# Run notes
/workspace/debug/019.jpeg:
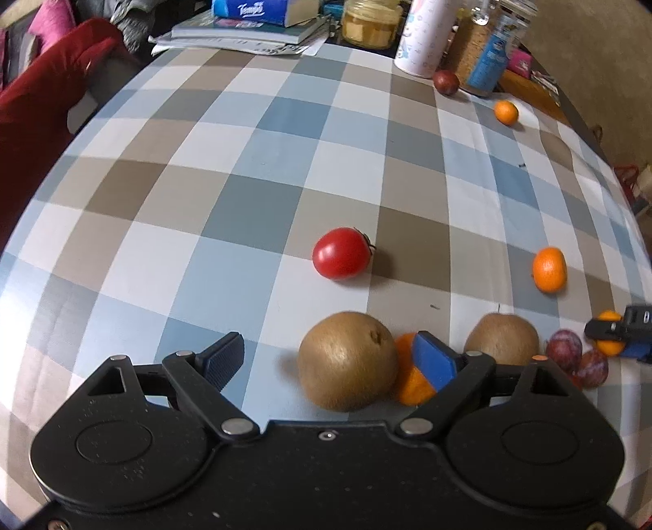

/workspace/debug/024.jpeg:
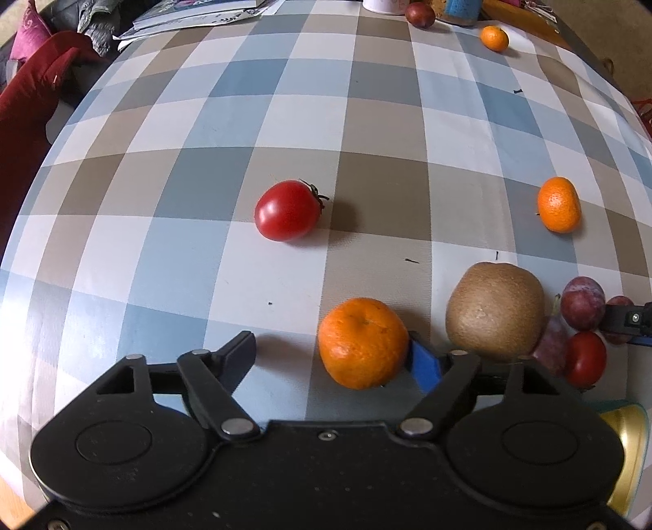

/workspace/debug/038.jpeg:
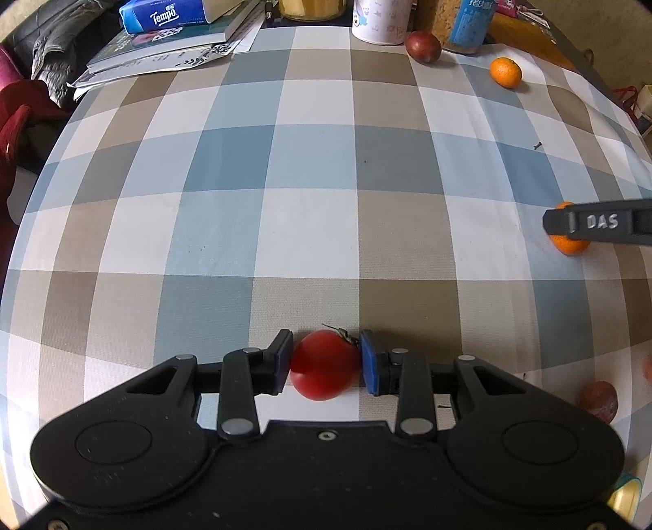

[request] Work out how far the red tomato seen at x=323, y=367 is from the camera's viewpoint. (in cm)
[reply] 13.4
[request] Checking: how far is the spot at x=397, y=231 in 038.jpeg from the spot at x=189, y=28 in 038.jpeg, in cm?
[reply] 36.9
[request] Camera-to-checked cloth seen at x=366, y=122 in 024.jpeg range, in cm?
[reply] 21.9
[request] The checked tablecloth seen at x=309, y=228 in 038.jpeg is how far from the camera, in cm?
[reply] 19.5
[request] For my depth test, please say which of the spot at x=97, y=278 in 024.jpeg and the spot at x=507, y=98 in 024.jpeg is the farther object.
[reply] spot at x=507, y=98 in 024.jpeg
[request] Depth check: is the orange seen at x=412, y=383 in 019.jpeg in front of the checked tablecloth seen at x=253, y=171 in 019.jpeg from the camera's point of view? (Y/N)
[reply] Y
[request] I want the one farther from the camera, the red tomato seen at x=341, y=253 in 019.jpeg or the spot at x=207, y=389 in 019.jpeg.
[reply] red tomato seen at x=341, y=253 in 019.jpeg
